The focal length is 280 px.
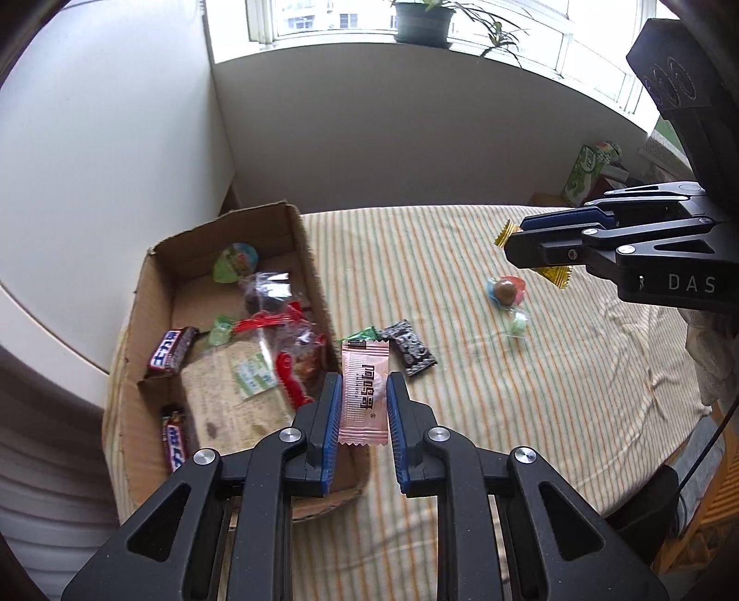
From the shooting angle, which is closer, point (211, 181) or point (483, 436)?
point (483, 436)

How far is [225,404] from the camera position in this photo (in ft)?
0.559

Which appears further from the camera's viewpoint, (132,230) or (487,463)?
(132,230)

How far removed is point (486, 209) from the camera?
0.348 metres

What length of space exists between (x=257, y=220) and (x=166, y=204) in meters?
0.220

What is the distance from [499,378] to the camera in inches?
8.75

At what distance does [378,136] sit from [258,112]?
30.5 cm

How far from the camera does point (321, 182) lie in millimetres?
717

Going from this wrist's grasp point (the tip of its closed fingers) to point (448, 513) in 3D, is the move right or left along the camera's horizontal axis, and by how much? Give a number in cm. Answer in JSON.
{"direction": "right", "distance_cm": 2.0}

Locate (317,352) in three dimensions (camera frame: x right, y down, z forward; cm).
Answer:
(-3.0, 3.0, 17.6)

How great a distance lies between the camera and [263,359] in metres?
0.192

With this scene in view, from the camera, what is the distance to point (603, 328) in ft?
0.813

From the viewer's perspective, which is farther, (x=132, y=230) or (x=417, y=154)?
(x=417, y=154)

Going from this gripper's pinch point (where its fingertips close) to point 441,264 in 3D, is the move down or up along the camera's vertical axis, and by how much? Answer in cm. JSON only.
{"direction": "up", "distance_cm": 7.9}

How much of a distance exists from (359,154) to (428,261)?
0.511 metres

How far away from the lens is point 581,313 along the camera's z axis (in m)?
0.261

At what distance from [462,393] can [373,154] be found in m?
0.652

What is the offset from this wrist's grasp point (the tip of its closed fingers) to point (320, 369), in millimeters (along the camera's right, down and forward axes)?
(-27, 6, 46)

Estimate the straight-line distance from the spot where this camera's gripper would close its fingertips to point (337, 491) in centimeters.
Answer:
10.6

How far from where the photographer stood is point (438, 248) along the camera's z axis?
1.001 ft

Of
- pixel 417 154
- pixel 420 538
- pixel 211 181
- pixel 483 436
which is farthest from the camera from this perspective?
pixel 417 154

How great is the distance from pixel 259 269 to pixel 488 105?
71.0 centimetres

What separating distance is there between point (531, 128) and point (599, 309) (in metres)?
0.657

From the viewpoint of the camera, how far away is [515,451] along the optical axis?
2.63 inches

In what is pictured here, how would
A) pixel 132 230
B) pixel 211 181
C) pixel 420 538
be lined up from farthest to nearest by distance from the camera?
1. pixel 211 181
2. pixel 132 230
3. pixel 420 538

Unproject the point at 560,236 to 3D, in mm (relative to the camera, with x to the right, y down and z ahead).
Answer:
(91, -32, 106)

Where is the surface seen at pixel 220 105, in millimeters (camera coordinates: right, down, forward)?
(-337, -470, 477)
